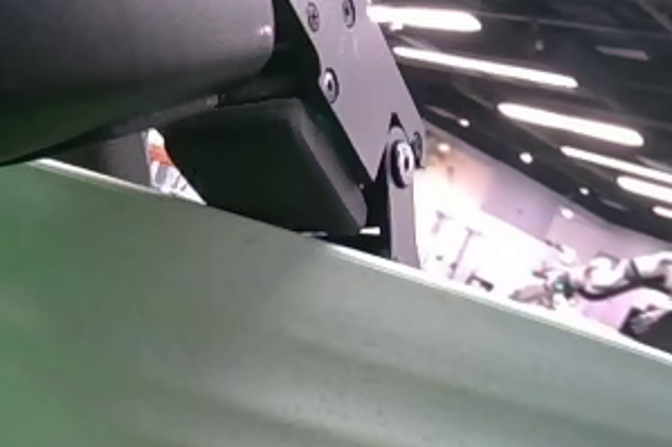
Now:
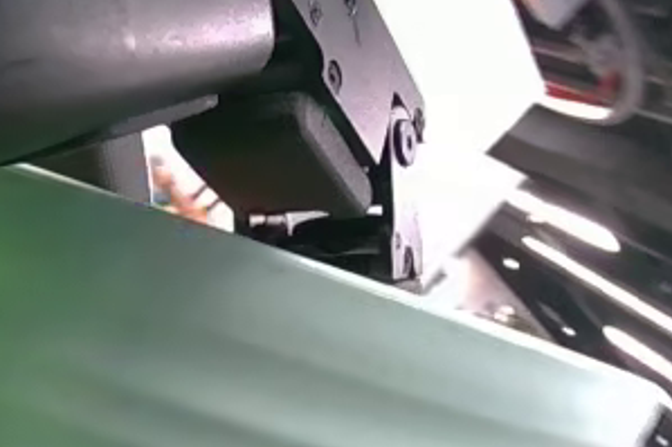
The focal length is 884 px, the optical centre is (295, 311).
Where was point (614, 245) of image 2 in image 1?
[476, 24]
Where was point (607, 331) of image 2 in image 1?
[501, 108]
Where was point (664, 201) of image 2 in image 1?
out of view
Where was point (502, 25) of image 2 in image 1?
out of view
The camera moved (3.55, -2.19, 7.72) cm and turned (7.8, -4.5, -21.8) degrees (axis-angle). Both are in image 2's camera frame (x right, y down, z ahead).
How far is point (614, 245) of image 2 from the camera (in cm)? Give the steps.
In image 1: (476, 24)
Lens distortion: small
Corrected for the turn = (476, 24) rotated by (-7.8, 4.5, 21.8) degrees = (613, 243)
Shift in y = 243 − 245 = -2 px, too small to triangulate
Estimated depth ≈ 621.3 cm
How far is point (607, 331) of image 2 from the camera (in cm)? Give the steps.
In image 1: (501, 108)
Lens distortion: small
Corrected for the turn = (501, 108) rotated by (-7.8, 4.5, 21.8) degrees = (610, 330)
Shift in x = 610 − 607 = 3 px, too small to triangulate
Estimated depth ≈ 625.7 cm
